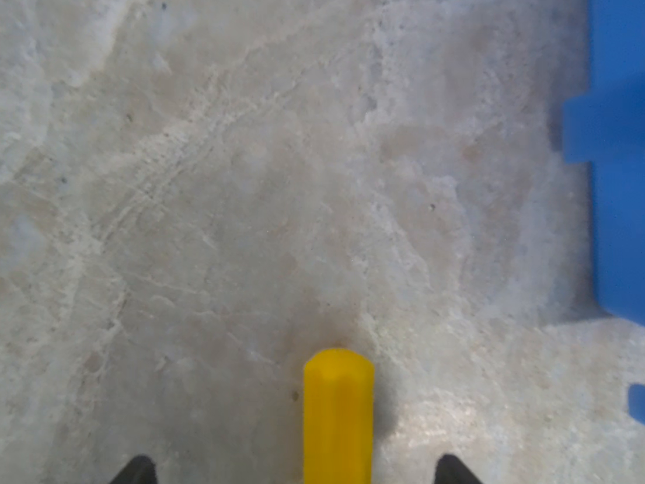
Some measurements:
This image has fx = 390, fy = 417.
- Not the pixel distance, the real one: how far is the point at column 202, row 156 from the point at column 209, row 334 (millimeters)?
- ~44 mm
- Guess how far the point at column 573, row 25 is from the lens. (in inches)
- ~4.4 in
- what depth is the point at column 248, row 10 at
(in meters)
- ~0.099 m
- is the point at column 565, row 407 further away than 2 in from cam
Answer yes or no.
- yes
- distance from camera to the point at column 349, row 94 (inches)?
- ~4.1 in
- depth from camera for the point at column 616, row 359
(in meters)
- ~0.123 m
